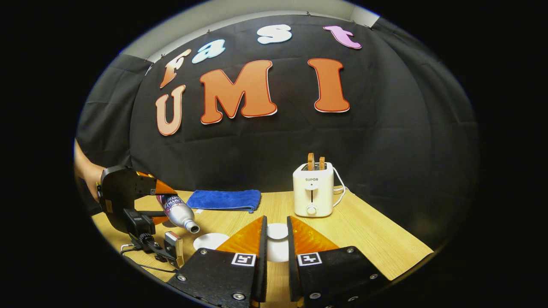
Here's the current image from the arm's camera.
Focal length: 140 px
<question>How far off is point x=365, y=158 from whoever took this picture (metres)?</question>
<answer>About 0.527 metres from the camera.</answer>
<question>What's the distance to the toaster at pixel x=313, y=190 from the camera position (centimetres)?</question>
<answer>35.6 centimetres from the camera.</answer>
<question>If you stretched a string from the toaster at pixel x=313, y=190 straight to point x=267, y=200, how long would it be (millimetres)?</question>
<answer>Best guess: 264 millimetres.</answer>
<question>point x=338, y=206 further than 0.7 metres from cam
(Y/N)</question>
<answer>N</answer>
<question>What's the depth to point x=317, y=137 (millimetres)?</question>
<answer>Estimated at 541 millimetres.</answer>
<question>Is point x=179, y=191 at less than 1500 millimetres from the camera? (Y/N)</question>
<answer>Y</answer>
